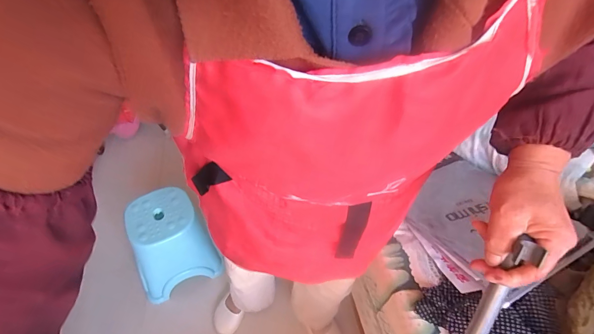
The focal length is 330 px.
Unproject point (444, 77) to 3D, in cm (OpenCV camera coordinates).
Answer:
(7.5, -4.6, 18.1)

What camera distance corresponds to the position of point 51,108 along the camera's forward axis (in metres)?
0.180

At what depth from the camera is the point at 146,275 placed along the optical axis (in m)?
1.091

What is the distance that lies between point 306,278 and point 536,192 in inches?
15.43

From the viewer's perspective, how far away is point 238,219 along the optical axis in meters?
0.517

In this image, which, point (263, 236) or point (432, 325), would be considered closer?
point (263, 236)

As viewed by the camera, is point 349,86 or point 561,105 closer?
point 349,86

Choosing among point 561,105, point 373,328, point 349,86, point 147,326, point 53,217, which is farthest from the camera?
point 147,326

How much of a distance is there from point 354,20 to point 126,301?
3.942 ft

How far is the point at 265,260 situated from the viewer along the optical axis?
0.587 metres

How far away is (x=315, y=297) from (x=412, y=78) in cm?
80.7

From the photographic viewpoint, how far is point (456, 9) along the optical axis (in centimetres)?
16.4

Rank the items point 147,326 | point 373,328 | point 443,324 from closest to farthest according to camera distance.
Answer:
point 443,324 < point 373,328 < point 147,326

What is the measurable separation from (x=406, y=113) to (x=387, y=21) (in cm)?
5.0

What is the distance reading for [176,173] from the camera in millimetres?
1501

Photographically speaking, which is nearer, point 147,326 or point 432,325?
point 432,325

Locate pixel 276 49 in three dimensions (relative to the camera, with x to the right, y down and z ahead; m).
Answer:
(-0.011, -0.057, 0.162)

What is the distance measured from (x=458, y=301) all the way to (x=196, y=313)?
871mm

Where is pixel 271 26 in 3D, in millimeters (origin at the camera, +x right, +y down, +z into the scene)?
(-13, -64, 153)

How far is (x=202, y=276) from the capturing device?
1169 millimetres

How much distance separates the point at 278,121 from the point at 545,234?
0.296 m

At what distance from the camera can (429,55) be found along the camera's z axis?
0.176 metres

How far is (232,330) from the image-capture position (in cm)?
104.6
